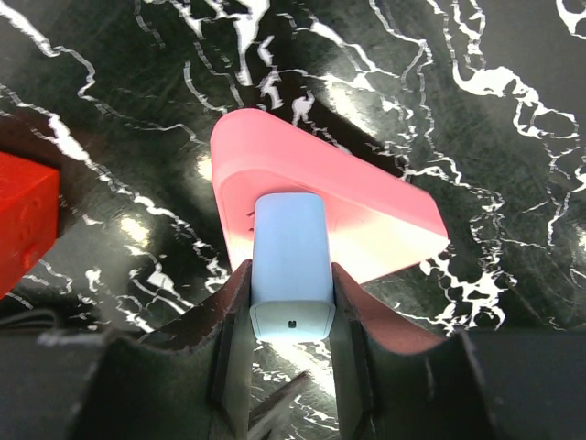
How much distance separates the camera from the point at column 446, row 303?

27.9 cm

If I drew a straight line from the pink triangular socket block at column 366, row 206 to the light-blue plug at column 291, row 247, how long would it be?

4.7 cm

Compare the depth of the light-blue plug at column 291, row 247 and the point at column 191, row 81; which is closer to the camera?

the light-blue plug at column 291, row 247

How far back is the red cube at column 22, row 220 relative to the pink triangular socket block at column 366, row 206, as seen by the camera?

3.4 cm

